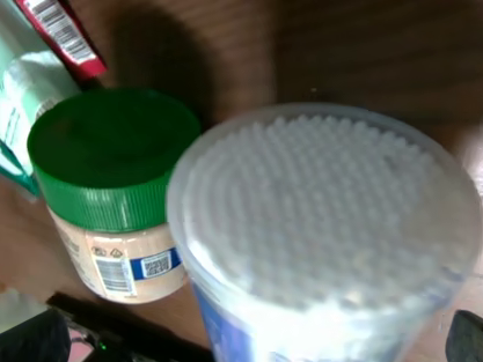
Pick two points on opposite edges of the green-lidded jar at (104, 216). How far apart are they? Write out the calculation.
Real span ≈ 9.3 cm
Edge pixels: (97, 294), (118, 89)
Span in pixels = √((118 - 97)² + (294 - 89)²) = 206 px
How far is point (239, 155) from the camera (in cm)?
10.2
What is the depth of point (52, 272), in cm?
50.5
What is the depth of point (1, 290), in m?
0.851
